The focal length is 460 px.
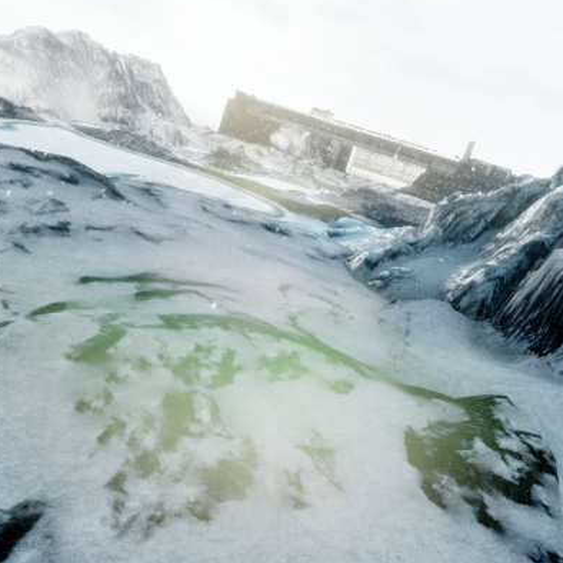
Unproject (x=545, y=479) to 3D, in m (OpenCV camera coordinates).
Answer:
(2.99, 2.21, 5.60)

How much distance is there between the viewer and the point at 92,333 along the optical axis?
5.72 metres

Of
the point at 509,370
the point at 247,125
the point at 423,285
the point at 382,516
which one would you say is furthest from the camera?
the point at 247,125

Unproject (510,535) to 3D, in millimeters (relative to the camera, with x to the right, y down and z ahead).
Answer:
(2213, 2422, 4822)

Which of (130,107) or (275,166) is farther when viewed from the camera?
(275,166)

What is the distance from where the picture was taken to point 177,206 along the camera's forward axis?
14813 mm

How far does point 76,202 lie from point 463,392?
953 centimetres

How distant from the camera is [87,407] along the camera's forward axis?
462 cm

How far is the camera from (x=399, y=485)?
5062mm

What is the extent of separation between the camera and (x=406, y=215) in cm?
2861

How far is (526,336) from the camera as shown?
8.94m

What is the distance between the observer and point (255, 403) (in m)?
5.34

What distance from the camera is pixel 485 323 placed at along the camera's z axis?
10.2 m

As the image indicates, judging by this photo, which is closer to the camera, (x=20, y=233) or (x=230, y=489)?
(x=230, y=489)

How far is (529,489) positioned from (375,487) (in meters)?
1.84

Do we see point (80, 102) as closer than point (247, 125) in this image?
Yes

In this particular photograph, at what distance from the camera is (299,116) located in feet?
153

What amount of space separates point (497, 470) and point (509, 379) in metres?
2.59

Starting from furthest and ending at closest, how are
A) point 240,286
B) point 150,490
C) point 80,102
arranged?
point 80,102
point 240,286
point 150,490

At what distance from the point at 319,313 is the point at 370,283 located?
401 centimetres

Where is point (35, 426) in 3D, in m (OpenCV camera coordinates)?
(-2.28, 1.31, 4.30)

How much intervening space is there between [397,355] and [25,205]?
27.0ft

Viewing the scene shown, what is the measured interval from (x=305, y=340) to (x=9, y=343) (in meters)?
4.12
